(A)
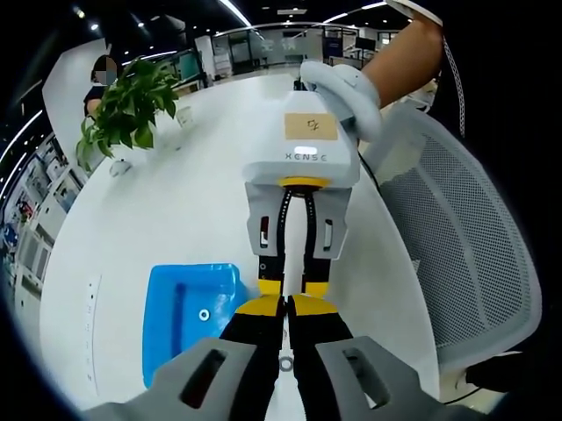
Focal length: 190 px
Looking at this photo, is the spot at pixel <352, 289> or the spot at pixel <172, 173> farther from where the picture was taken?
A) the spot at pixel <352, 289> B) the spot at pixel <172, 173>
B
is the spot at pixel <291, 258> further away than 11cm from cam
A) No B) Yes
B
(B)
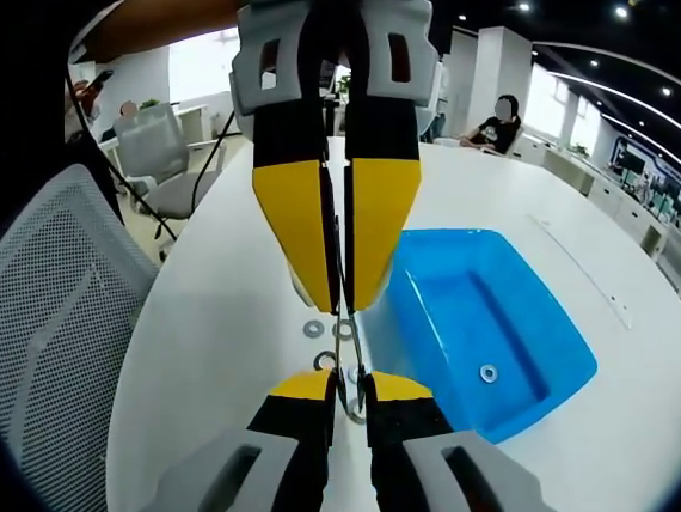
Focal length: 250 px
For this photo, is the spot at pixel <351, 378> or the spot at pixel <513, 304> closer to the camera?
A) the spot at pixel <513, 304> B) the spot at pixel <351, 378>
B
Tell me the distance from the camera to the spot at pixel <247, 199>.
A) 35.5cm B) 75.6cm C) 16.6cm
A
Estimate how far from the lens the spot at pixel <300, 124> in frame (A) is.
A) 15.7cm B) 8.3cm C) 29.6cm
B
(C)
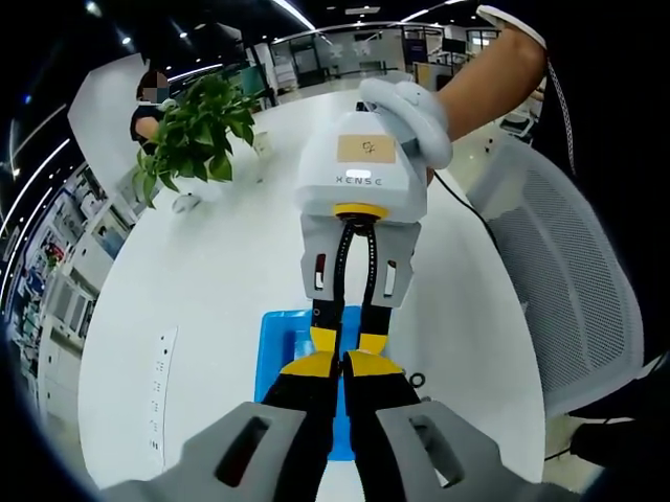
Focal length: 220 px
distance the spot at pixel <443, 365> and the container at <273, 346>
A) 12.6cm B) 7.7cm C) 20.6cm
C
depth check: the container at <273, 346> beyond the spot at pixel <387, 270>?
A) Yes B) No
A
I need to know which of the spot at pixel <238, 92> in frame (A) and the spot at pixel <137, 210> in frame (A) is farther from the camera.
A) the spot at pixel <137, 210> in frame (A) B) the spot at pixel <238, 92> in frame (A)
B
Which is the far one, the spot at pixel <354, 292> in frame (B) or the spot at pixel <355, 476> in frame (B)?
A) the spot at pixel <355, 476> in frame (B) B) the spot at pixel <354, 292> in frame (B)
A
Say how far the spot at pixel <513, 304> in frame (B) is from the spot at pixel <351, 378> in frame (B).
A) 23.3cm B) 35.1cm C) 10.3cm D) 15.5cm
D
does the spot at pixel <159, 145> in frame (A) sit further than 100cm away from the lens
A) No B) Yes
A
